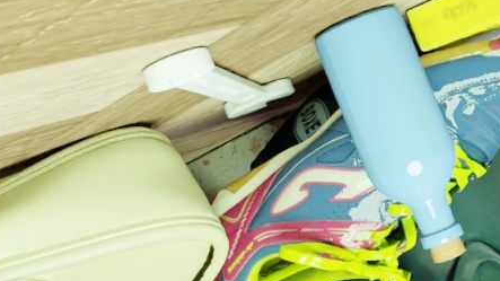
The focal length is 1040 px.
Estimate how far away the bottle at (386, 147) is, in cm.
53.2
